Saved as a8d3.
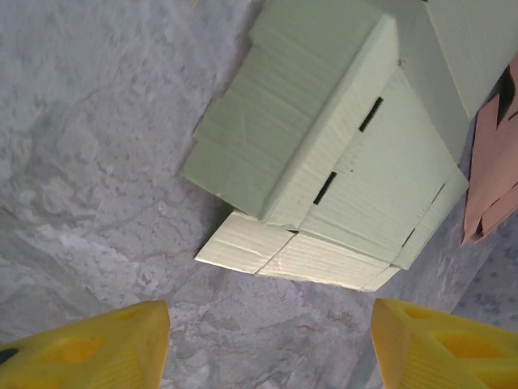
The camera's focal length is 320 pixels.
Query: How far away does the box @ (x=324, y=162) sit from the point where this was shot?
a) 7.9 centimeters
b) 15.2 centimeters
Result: b) 15.2 centimeters
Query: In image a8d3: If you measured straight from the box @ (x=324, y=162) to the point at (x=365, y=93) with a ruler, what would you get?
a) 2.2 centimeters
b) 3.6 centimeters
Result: b) 3.6 centimeters
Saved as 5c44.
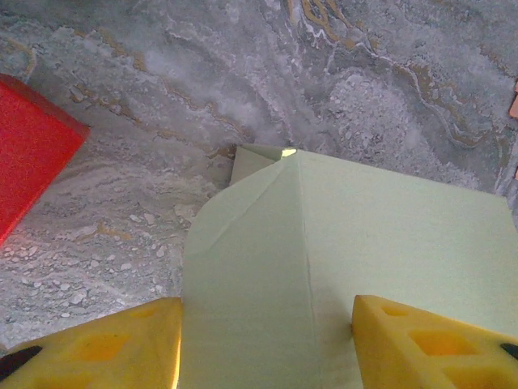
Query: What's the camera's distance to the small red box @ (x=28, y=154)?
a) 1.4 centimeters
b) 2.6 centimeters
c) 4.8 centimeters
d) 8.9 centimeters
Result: d) 8.9 centimeters
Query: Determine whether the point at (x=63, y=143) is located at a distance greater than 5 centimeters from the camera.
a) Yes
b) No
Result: a) Yes
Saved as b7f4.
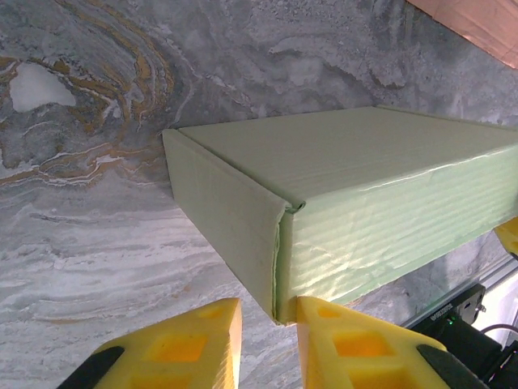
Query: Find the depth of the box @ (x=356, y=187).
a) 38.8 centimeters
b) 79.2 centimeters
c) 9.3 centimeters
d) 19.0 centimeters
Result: c) 9.3 centimeters
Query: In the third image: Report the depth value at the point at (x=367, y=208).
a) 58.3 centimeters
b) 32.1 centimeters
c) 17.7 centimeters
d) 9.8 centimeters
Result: d) 9.8 centimeters
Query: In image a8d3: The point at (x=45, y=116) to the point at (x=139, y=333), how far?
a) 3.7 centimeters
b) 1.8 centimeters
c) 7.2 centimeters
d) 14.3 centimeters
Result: c) 7.2 centimeters
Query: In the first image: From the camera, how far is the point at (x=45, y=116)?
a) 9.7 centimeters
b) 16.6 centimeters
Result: a) 9.7 centimeters
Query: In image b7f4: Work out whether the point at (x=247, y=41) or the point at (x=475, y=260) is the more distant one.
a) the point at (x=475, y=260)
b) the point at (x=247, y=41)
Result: a) the point at (x=475, y=260)
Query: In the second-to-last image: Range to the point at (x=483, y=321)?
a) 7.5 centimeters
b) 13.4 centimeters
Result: b) 13.4 centimeters
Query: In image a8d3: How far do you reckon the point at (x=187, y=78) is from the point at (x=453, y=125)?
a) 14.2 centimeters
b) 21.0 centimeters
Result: b) 21.0 centimeters
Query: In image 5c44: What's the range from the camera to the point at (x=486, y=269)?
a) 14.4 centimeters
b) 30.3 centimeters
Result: a) 14.4 centimeters
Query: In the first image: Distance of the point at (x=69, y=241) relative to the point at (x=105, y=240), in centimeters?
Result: 1.3 centimeters.
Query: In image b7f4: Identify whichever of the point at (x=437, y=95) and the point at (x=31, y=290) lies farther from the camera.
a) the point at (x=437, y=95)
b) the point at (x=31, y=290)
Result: a) the point at (x=437, y=95)
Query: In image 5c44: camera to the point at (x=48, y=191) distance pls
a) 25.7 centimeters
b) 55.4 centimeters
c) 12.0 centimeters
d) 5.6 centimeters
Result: c) 12.0 centimeters
